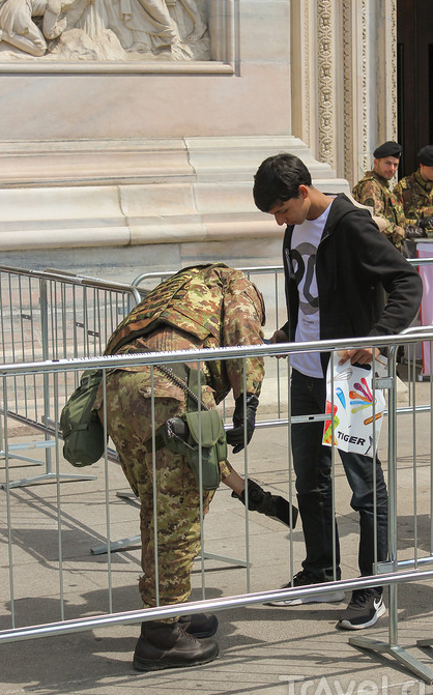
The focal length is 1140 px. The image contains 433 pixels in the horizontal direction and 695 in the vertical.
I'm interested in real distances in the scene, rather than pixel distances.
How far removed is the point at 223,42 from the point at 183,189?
1.35 meters

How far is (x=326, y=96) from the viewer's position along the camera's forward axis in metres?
10.9

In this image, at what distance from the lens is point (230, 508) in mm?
6356

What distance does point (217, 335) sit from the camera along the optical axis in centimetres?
425

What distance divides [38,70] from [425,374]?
3982mm

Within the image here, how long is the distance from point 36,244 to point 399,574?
4.73m

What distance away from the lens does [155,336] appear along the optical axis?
425cm

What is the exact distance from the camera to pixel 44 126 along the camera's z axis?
873 cm

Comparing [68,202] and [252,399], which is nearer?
[252,399]

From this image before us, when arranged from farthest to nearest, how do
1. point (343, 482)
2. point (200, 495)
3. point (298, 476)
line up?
1. point (343, 482)
2. point (298, 476)
3. point (200, 495)

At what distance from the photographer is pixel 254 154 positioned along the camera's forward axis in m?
9.30

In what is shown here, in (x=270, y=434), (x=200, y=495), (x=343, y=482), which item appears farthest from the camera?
(x=270, y=434)

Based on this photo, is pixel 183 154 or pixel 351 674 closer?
pixel 351 674

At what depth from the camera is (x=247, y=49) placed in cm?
936

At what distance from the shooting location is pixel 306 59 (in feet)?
34.5

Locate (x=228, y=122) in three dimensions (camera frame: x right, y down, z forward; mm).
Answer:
(98, -1840, 9311)

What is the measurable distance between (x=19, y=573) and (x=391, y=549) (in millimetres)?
1876

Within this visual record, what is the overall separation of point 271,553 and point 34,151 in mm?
4304

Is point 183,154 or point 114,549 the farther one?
point 183,154

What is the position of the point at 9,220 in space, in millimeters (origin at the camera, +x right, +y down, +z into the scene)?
(-1512, -932, 8319)

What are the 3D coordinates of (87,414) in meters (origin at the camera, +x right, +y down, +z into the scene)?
(-0.48, 0.25, 4.25)

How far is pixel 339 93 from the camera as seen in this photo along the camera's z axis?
36.2ft

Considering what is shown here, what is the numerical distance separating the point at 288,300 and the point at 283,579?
1.28m
